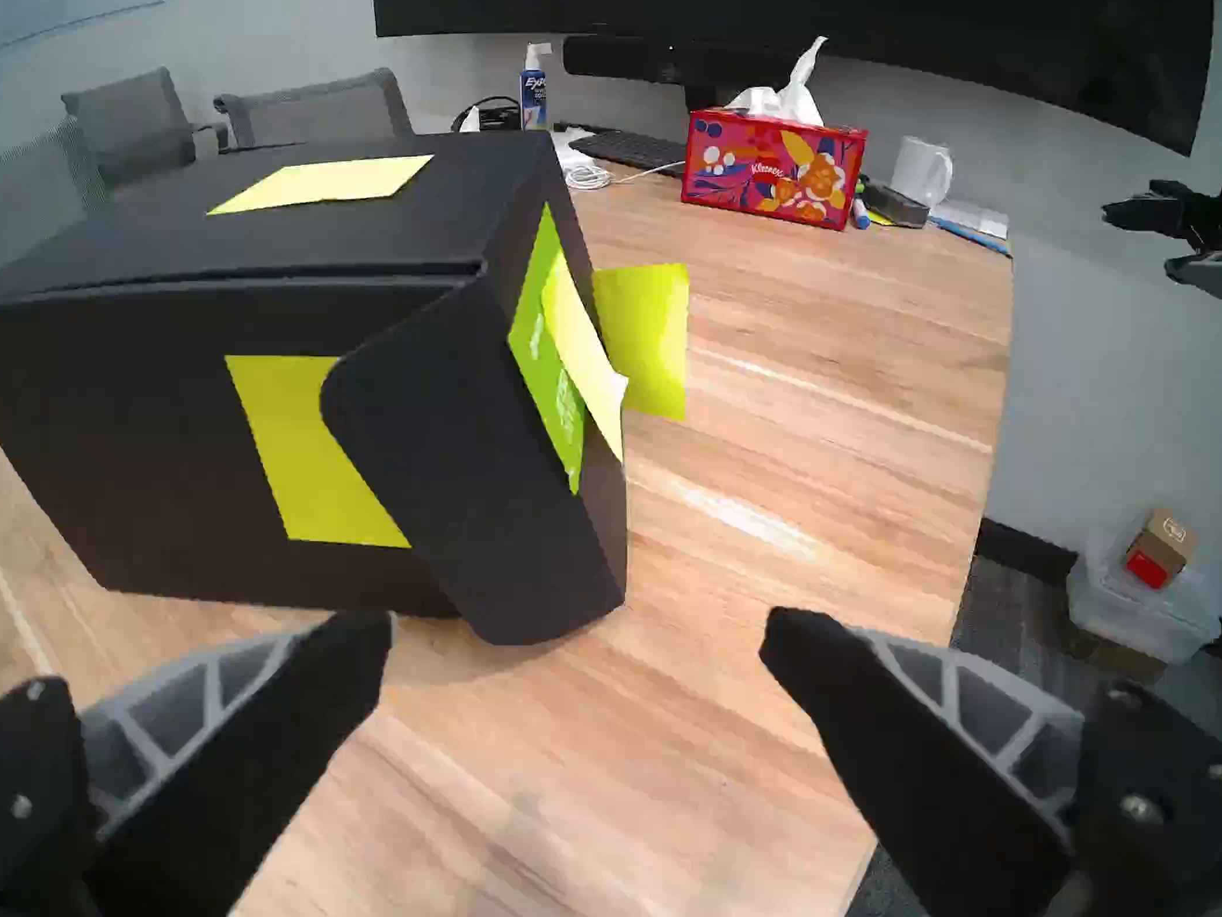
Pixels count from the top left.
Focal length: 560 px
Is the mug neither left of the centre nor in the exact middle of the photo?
yes
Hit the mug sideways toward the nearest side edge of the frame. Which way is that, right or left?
right
